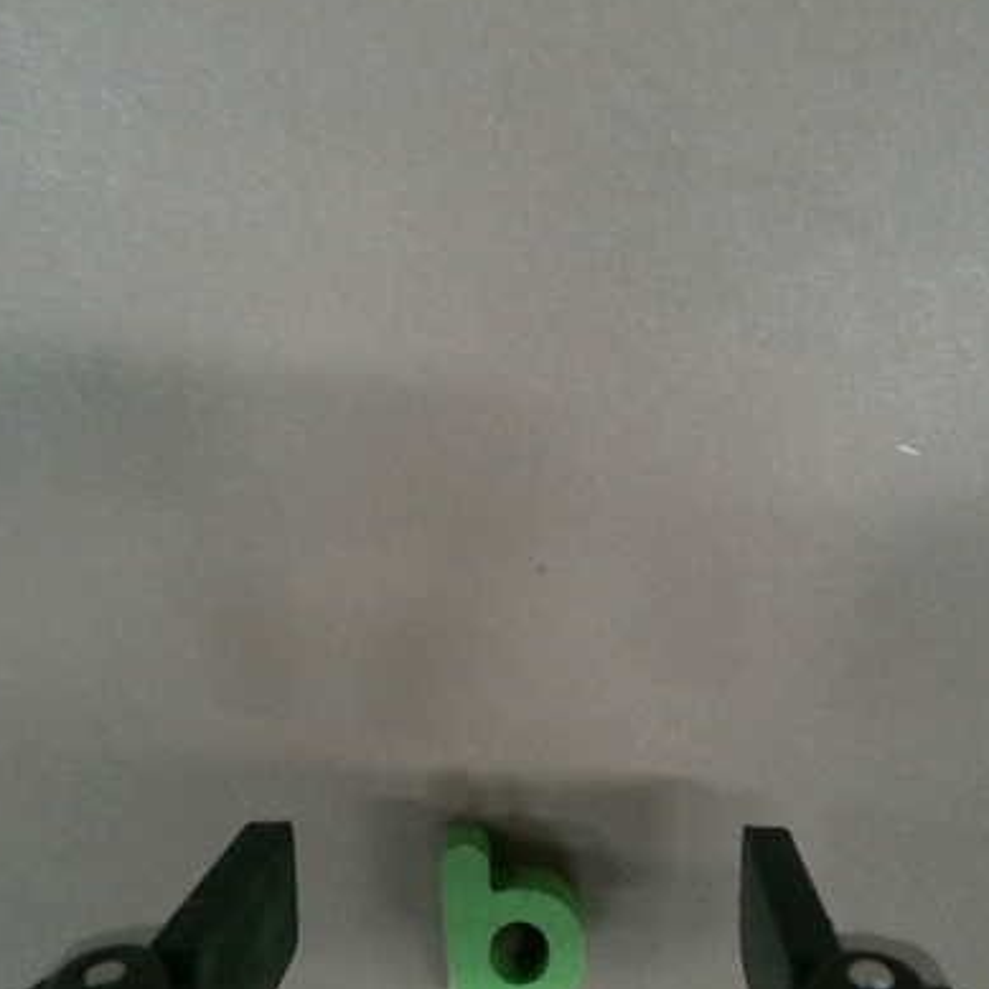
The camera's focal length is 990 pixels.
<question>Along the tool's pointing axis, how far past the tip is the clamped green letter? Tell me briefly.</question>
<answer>It's 1 centimetre.</answer>
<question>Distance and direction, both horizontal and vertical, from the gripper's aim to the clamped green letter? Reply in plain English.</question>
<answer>0 centimetres to the left and 1 centimetre down in the tool frame.</answer>
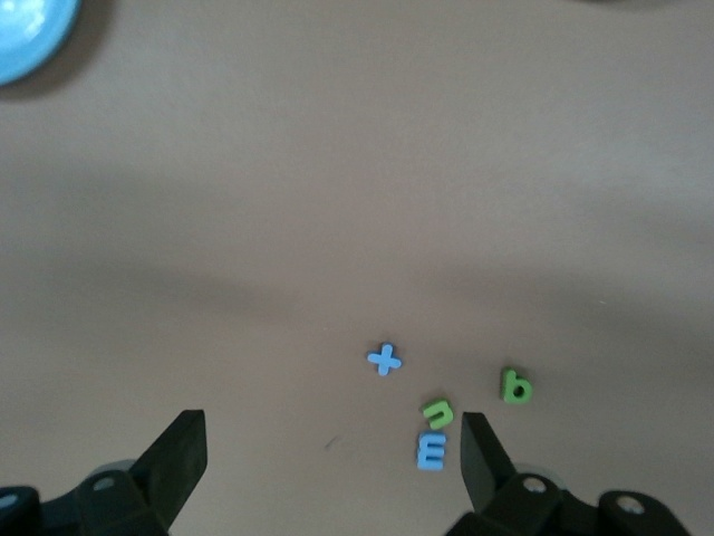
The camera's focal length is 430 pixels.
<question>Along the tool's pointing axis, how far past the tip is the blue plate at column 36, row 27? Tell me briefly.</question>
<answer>It's 18 centimetres.</answer>
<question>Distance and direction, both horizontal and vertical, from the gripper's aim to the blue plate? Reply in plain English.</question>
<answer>23 centimetres to the left and 23 centimetres up in the tool frame.</answer>
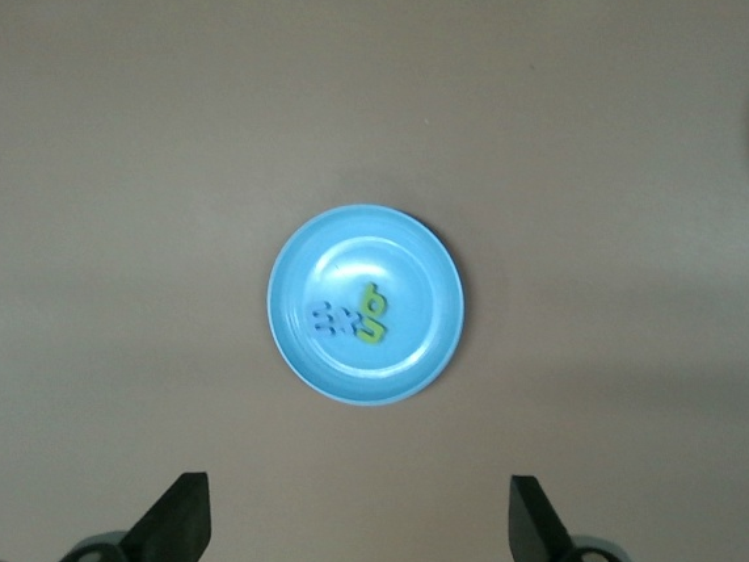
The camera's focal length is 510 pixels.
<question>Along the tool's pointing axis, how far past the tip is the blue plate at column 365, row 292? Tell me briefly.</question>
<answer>It's 36 centimetres.</answer>
